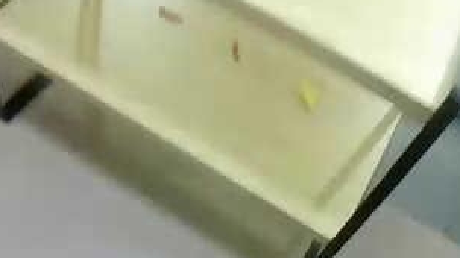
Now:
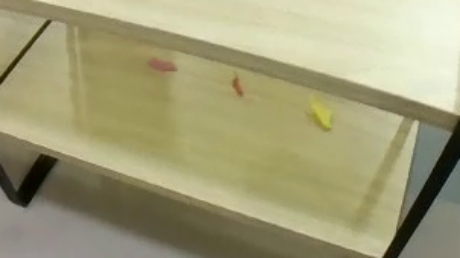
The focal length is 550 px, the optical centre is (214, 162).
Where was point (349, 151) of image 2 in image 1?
[327, 135]
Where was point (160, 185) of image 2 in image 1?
[143, 124]
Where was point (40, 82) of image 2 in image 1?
[51, 5]
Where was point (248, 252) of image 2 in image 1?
[208, 213]
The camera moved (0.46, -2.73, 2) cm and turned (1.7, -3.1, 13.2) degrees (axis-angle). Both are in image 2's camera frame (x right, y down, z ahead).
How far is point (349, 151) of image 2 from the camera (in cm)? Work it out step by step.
Same point in image 1: (327, 135)
Lens distortion: small
Corrected for the turn = (327, 135) rotated by (-1.7, 3.1, -13.2) degrees = (350, 122)
Shift in y = 122 − 151 = -29 px
Pixels from centre = 122 − 162 = -40 px
Depth = (focal length × move down − pixels from centre × move ahead) ÷ shift = (550 × (-2.73) − (-40) × 2) ÷ (-29) = (-1501.5 − (-80)) ÷ (-29) = -1421.5 ÷ (-29) = 49.0 cm
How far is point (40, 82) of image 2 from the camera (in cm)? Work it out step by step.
Same point in image 1: (51, 5)
Lens distortion: too large to triangulate
Depth ≈ 53.1 cm
